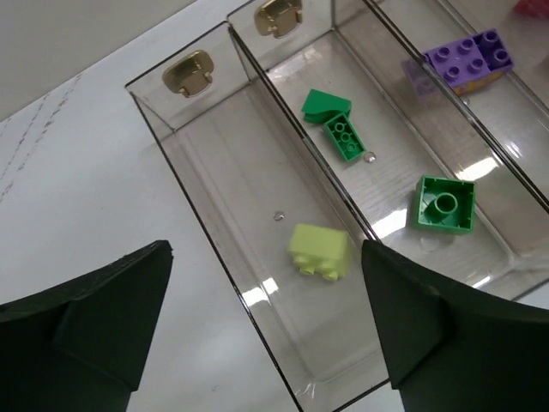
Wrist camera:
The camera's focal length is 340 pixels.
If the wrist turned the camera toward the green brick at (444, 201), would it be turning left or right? right
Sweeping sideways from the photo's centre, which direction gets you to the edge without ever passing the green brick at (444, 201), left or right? left
